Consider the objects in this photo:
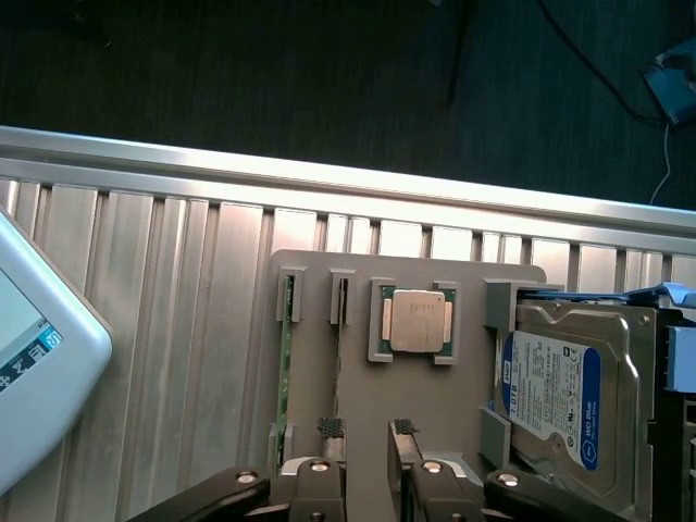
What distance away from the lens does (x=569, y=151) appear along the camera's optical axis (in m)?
1.27

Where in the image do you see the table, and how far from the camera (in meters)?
(164, 327), 0.310 meters

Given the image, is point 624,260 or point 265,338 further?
point 624,260

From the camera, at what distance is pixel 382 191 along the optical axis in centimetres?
32.7

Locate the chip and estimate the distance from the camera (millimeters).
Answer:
[417, 320], 301 millimeters

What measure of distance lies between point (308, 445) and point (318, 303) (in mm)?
100

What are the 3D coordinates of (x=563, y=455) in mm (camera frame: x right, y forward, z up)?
(115, 225, -101)

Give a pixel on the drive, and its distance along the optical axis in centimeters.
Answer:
[555, 396], 23.6 centimeters

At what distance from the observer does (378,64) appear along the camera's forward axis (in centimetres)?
123.3

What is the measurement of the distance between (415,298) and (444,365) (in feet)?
0.19

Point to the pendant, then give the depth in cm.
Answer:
(33, 336), 26.4 cm

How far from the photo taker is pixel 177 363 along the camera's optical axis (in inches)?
12.17

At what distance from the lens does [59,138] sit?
30.6cm

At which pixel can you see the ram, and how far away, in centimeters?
(285, 359), 29.0 centimeters

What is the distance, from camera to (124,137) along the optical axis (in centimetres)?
115.2

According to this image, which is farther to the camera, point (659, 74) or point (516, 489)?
point (659, 74)

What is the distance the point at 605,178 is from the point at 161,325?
4.485ft

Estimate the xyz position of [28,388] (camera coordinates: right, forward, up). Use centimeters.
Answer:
(-19.8, 26.3, -7.6)

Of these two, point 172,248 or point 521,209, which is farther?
point 521,209

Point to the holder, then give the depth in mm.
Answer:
(326,272), 313 mm

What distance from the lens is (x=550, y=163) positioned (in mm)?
1262

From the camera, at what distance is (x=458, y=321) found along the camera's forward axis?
30.6cm

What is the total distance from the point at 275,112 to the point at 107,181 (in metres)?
0.96
